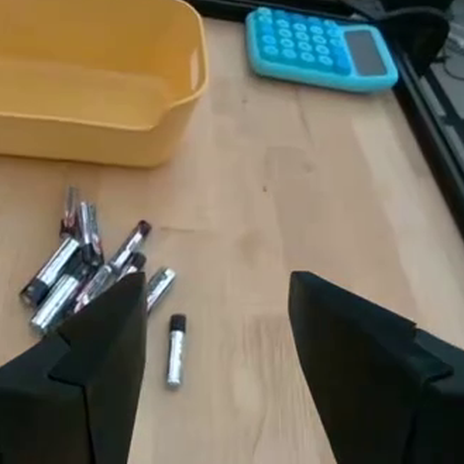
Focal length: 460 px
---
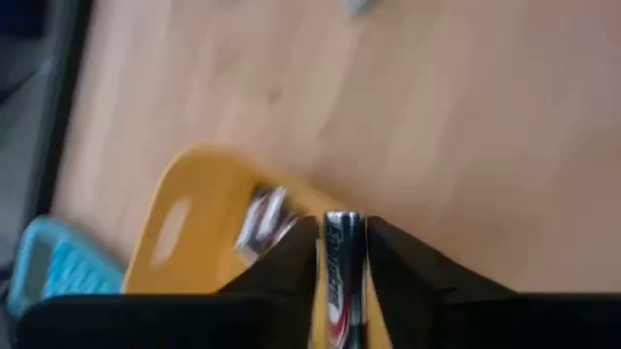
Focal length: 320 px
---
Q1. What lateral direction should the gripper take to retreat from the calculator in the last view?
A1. right

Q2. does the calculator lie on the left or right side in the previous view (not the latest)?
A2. right

